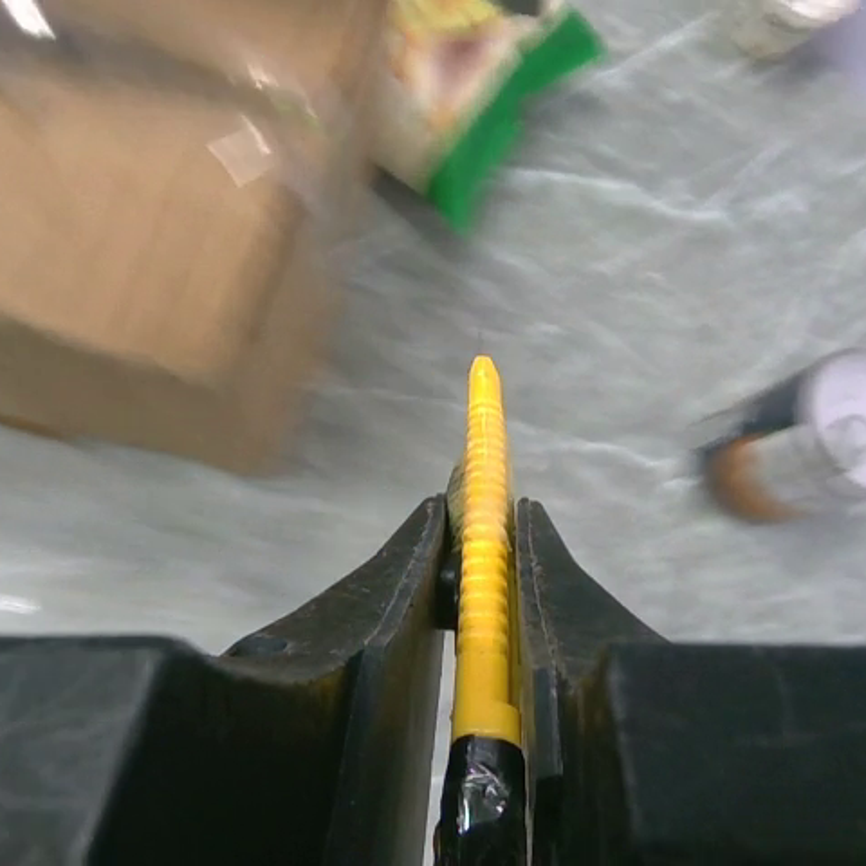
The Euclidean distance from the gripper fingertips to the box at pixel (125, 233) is 4.6 inches.
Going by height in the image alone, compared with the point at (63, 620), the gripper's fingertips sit higher.
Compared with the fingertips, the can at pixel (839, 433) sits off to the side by 6.3 inches right.
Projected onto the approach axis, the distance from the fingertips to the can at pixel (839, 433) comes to 5.1 inches.
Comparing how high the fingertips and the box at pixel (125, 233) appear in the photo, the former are lower.
